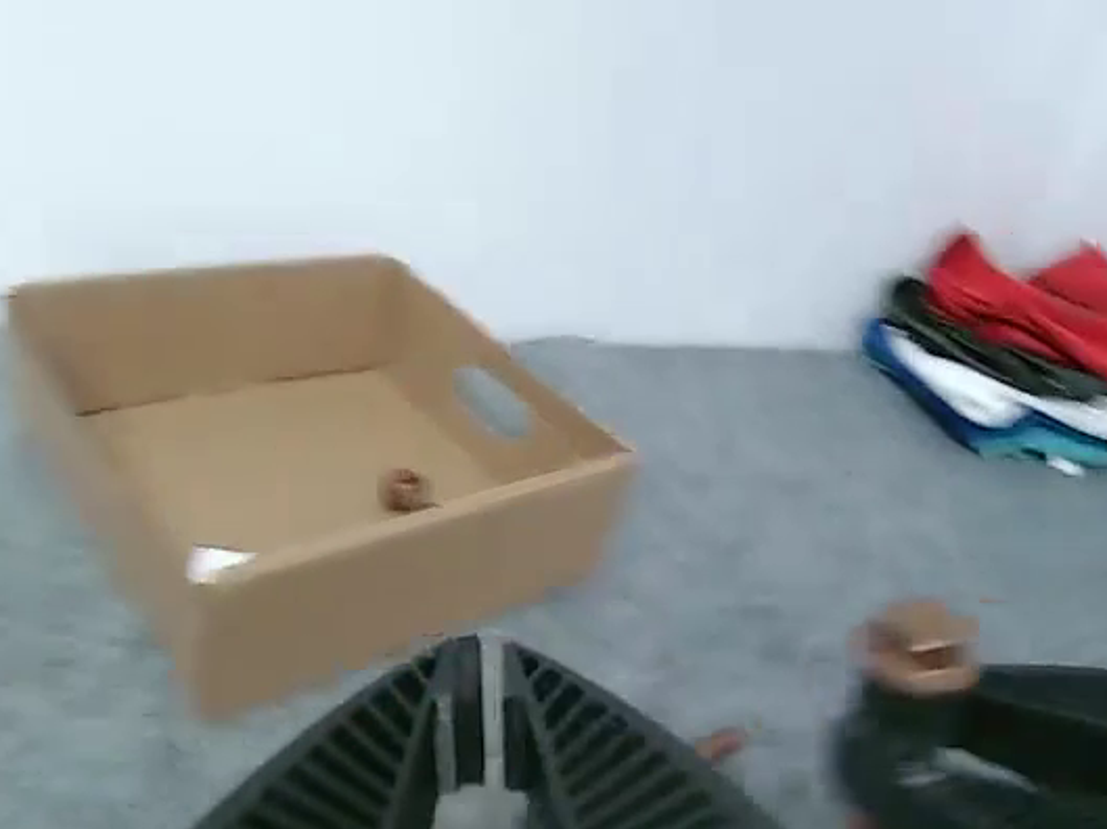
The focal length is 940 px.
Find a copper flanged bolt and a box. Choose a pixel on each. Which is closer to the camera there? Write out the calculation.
Copper flanged bolt: pixel (913, 647), depth ≈ 17.5 cm
Box: pixel (220, 413), depth ≈ 44.7 cm
Depths: 17.5 < 44.7
Closer: copper flanged bolt
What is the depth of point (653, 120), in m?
0.543
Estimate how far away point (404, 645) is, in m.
0.359
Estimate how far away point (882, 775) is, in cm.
16.9
